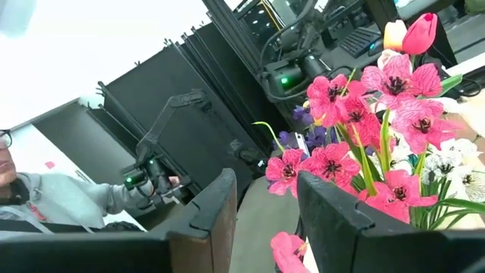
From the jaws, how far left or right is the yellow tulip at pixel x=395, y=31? 0.19 m to the right
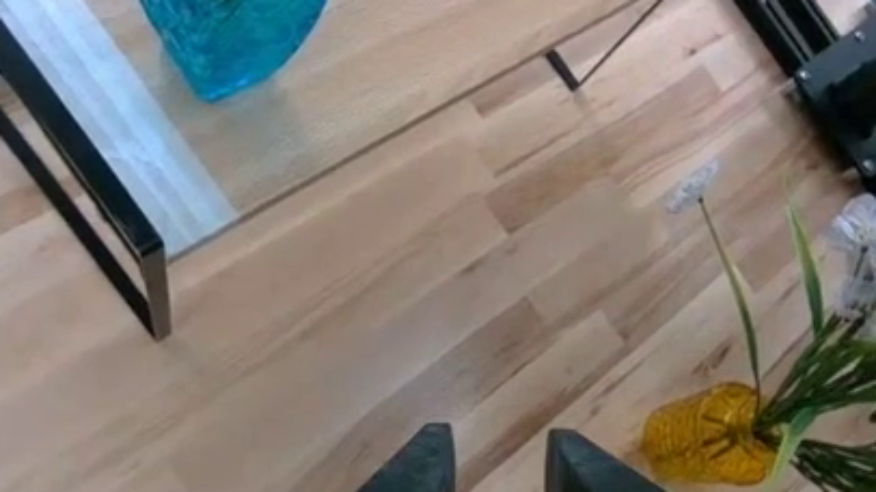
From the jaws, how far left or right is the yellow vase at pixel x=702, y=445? 0.17 m to the right
